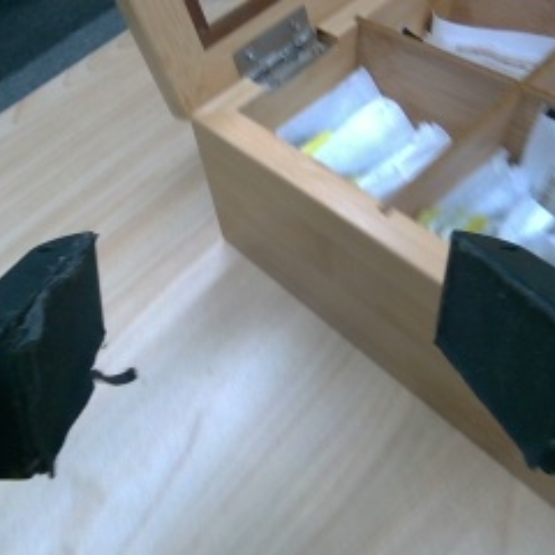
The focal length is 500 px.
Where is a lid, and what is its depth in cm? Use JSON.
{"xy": [193, 40], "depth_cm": 17.4}
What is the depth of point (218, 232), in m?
0.24
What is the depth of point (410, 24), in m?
0.22
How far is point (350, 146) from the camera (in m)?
0.20
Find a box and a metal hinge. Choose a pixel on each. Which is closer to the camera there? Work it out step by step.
Box: pixel (341, 246), depth ≈ 15.8 cm
Metal hinge: pixel (280, 52), depth ≈ 19.3 cm
Compare the depths: 15.8 < 19.3
Answer: box
